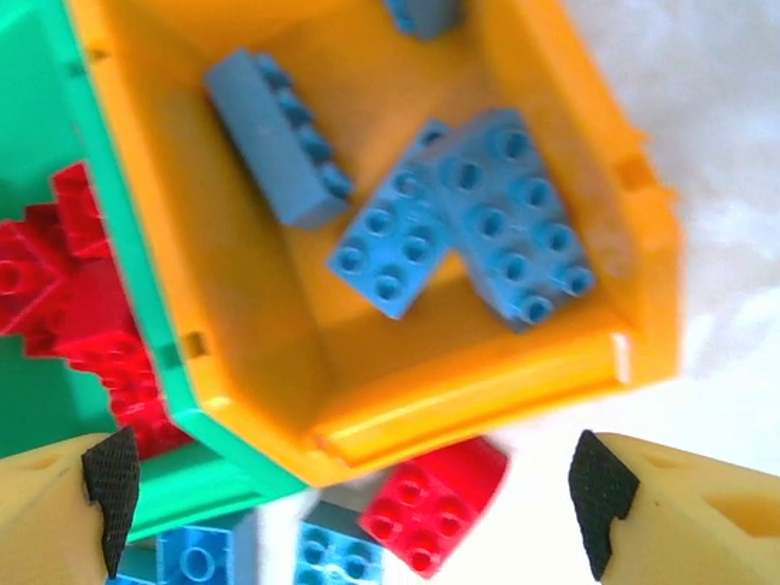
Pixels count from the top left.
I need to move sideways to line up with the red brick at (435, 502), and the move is 2.9 cm to the right.
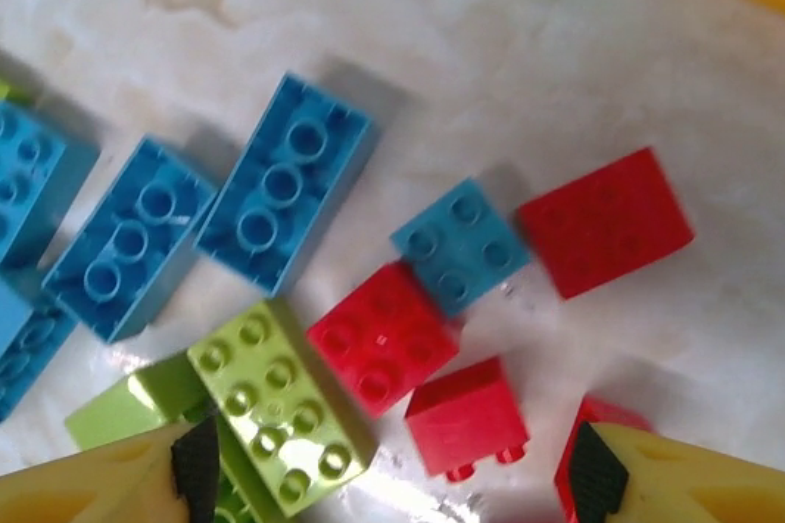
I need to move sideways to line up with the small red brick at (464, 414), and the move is 2.1 cm to the right.
